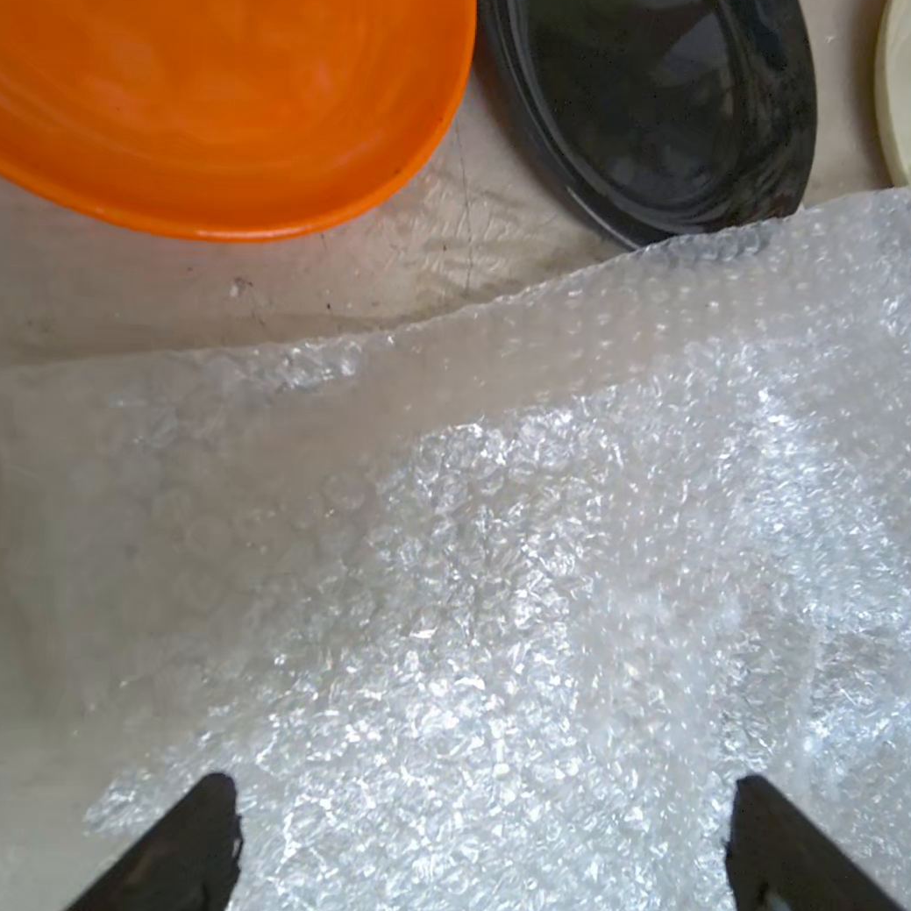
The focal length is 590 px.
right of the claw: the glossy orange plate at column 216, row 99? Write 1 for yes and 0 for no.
0
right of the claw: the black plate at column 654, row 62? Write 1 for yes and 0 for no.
1
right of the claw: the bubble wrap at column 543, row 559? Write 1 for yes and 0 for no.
1
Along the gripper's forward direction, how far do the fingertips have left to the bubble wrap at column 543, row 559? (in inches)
3.7
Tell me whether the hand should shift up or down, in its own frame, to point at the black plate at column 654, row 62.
up
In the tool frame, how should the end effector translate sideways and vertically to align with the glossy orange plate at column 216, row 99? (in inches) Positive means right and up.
[-2.6, 4.0]
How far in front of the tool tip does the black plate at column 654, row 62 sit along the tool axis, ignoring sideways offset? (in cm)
18.9
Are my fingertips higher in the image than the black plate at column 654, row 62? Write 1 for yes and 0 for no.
0
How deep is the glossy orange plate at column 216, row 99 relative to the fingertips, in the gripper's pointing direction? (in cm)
10.8
